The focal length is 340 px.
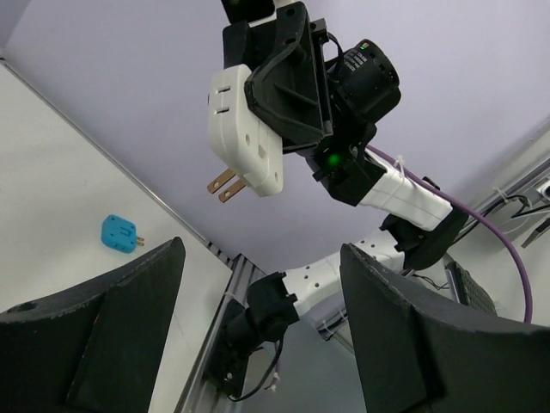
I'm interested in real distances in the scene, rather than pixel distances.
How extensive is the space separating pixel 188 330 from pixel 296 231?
0.37 meters

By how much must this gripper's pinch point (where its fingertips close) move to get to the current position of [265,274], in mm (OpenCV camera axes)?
(-16, 154, 723)

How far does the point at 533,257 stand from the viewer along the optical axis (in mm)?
766

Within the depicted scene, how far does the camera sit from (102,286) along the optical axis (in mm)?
90

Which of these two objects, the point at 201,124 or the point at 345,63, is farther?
the point at 201,124

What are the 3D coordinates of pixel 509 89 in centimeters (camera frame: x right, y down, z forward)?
(47.7, -24.0, 67.4)

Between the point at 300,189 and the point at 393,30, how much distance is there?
37.4cm

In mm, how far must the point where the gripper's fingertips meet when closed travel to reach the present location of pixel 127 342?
68

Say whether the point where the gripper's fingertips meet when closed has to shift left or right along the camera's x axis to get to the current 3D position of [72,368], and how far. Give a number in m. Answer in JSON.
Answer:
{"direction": "left", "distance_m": 0.036}

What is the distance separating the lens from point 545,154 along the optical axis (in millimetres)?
695

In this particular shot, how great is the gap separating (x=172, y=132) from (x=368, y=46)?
559mm

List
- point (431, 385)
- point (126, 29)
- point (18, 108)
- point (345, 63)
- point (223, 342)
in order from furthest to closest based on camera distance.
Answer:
point (126, 29)
point (18, 108)
point (223, 342)
point (345, 63)
point (431, 385)

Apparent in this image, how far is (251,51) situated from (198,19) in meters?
0.52

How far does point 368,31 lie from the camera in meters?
0.66

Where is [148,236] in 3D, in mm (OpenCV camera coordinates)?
(-238, 52, 635)

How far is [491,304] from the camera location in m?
0.77

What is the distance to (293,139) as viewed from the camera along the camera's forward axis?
0.22 m

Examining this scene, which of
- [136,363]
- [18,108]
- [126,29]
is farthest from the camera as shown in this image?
[126,29]

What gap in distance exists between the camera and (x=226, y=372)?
0.52 m

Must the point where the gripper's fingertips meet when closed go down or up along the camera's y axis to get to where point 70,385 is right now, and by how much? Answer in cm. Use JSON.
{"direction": "down", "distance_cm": 1.9}

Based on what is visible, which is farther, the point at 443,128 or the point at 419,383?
the point at 443,128

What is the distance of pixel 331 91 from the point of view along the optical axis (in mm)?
315

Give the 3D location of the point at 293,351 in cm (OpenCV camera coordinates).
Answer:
(4.3, 31.3, 73.4)

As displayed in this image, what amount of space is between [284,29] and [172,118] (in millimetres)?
579

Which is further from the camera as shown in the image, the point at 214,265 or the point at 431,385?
the point at 214,265

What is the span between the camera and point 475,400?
5.5 centimetres

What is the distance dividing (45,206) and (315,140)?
1.520 feet
